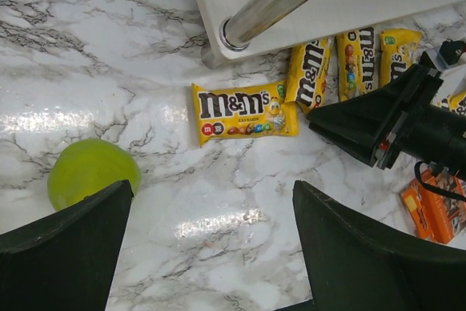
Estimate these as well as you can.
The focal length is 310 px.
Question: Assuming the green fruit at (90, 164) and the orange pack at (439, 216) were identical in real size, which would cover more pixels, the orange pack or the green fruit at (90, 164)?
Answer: the green fruit

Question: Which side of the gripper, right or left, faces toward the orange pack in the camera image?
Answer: right

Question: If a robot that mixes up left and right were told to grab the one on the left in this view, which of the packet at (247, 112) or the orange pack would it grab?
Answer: the orange pack

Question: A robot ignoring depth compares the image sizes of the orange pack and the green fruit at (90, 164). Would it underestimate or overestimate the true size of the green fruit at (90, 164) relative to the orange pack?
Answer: overestimate

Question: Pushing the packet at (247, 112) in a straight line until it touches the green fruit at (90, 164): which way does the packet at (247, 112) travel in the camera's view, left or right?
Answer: left

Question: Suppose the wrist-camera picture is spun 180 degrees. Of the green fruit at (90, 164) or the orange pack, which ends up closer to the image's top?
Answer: the orange pack

